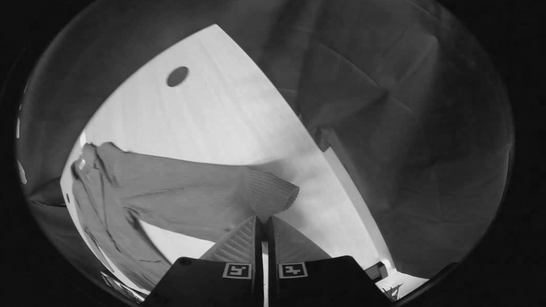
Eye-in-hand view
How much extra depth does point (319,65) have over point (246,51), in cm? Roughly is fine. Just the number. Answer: 7
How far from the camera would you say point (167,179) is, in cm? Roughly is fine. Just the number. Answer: 23
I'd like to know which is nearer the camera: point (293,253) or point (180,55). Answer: point (293,253)
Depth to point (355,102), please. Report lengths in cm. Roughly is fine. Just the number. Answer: 53
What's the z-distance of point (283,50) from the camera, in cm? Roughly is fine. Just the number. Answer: 51
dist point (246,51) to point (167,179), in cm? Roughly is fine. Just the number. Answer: 48
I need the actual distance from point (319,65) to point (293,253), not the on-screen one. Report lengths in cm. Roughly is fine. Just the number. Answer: 64
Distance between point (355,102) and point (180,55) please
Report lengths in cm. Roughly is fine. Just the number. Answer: 58
